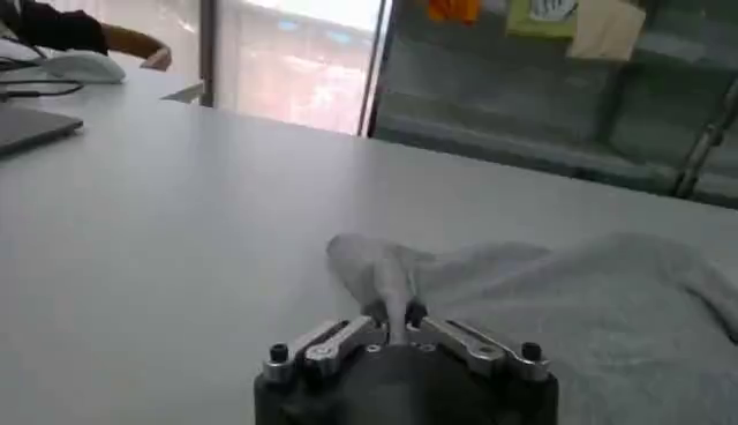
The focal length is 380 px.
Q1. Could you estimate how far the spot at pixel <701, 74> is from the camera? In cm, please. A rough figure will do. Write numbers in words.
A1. one hundred twelve centimetres

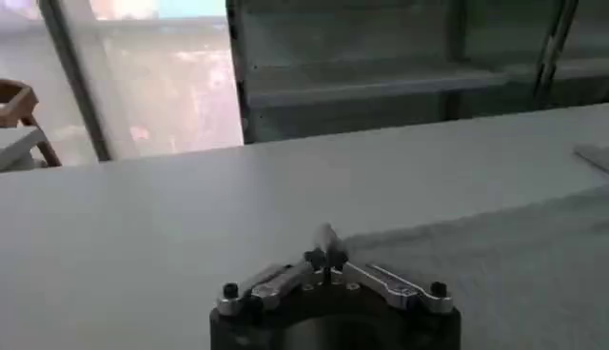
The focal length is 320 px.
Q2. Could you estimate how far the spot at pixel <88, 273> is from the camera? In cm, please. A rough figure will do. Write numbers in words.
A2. twenty-three centimetres

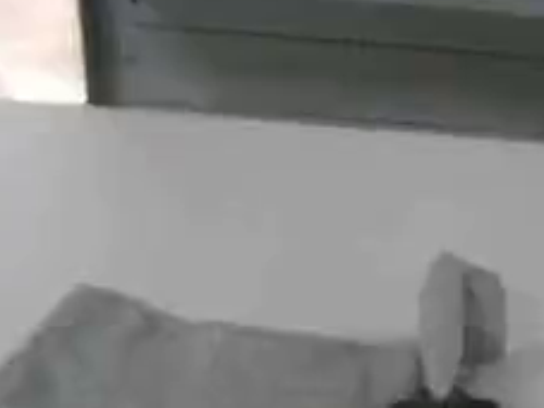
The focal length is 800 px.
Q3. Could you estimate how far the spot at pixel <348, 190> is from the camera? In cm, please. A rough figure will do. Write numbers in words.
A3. thirty-three centimetres

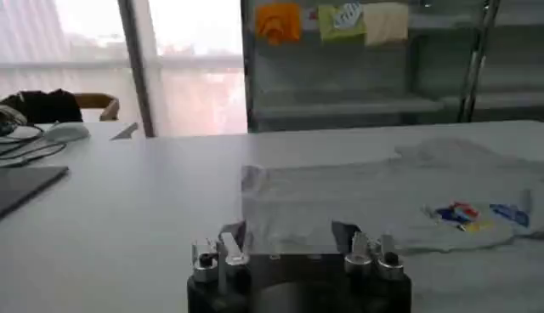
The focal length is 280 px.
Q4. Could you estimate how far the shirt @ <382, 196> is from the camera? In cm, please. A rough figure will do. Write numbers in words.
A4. forty-four centimetres

